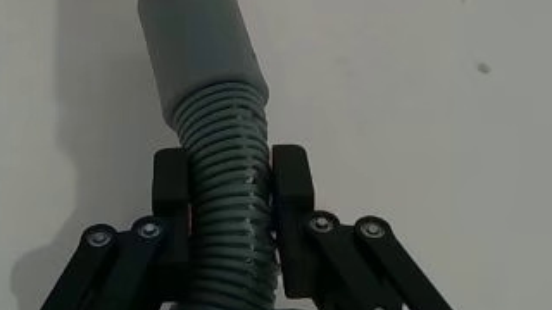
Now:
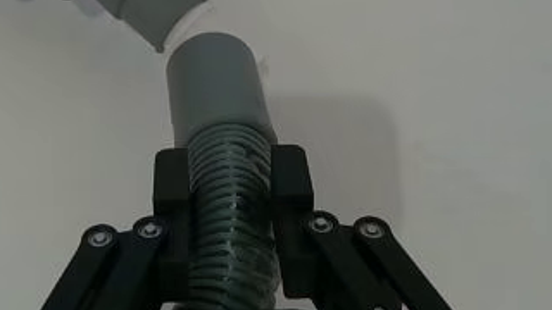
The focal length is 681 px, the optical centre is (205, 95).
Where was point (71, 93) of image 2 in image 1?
out of view
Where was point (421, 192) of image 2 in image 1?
[328, 104]
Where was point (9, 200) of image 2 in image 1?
out of view
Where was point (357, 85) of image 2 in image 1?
out of view
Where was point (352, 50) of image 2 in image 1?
out of view
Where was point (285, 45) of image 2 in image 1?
out of view
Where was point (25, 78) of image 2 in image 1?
out of view
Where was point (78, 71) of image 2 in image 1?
out of view
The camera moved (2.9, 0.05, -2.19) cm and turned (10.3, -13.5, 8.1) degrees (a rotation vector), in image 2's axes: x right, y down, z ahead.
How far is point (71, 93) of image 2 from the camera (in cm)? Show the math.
Match in image 1: out of view, so can't triangulate
Depth ≈ 28.9 cm
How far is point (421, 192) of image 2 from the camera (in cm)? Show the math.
Match in image 1: (328, 104)
Lens distortion: small
Without the rotation = (328, 104) rotated by (-10.3, 13.5, -8.1) degrees = (517, 202)
Shift in x = 517 − 421 = 96 px
Pixels from centre = 517 − 205 = 312 px
Depth = (focal length × move right − pixels from centre × move ahead) ÷ shift = (681 × 2.9 − 312 × (-2.19)) ÷ 96 = (1974.9 − (-683.28)) ÷ 96 = 2658.18 ÷ 96 = 27.7 cm
